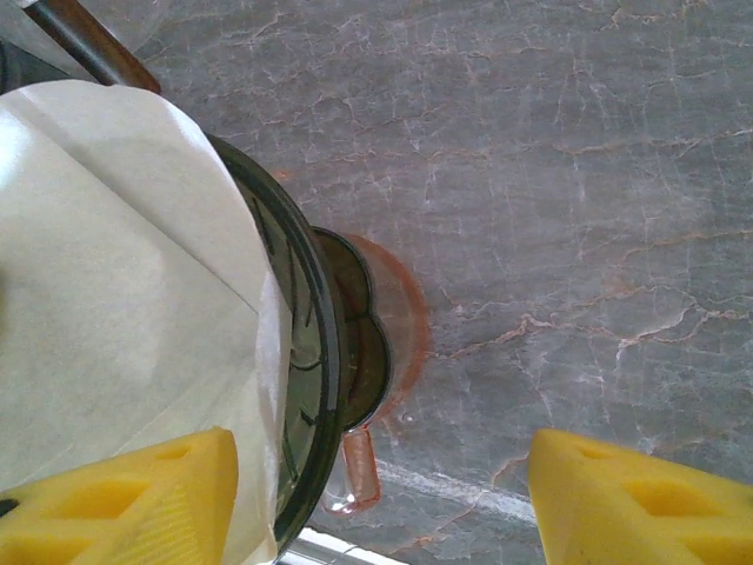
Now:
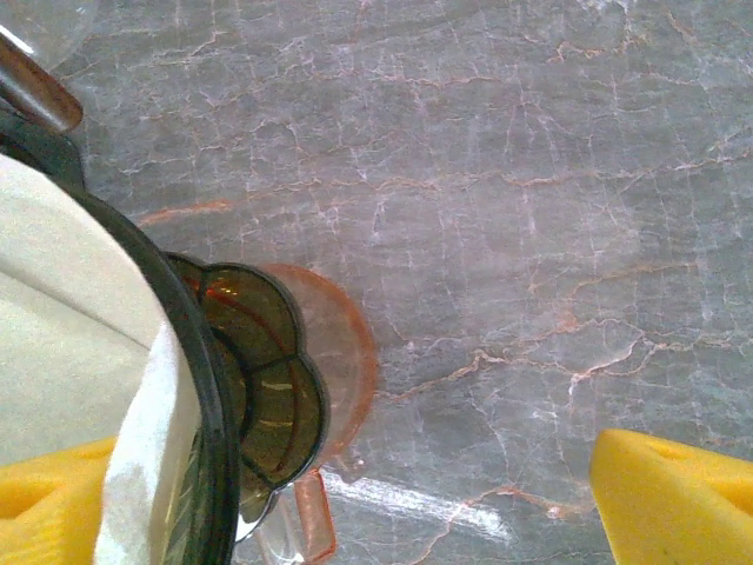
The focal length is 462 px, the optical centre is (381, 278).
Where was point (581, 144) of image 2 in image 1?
[635, 111]
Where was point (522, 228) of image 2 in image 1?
[572, 196]
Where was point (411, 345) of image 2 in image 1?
[460, 308]
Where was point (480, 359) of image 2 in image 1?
[528, 323]
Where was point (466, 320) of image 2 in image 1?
[514, 285]
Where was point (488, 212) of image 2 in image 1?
[538, 180]
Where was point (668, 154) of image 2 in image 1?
[728, 119]
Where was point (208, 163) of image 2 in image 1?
[270, 136]
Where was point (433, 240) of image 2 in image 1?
[483, 208]
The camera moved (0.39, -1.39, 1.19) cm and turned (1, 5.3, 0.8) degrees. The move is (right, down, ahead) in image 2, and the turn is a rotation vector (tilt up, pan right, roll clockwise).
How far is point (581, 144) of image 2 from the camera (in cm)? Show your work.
Match in image 1: (635, 111)
Lens distortion: small
Corrected for the turn = (635, 111) rotated by (-1, -5.3, -0.8) degrees = (578, 124)
Parallax in y = 124 - 144 = -20 px
Pixels from centre = 124 - 278 = -154 px
Depth = (focal length * move down - pixels from centre * move ahead) / parallax = (462 * (-1.39) - (-154) * 1.19) / (-20) = (-642.18 - (-183.26)) / (-20) = -458.92 / (-20) = 22.9 cm
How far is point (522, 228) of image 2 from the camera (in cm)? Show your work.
Match in image 1: (572, 196)
Lens distortion: small
Corrected for the turn = (572, 196) rotated by (-1, -5.3, -0.8) degrees = (522, 205)
Parallax in y = 205 - 228 = -23 px
Pixels from centre = 205 - 278 = -73 px
Depth = (focal length * move down - pixels from centre * move ahead) / parallax = (462 * (-1.39) - (-73) * 1.19) / (-23) = (-642.18 - (-86.87)) / (-23) = -555.31 / (-23) = 24.1 cm
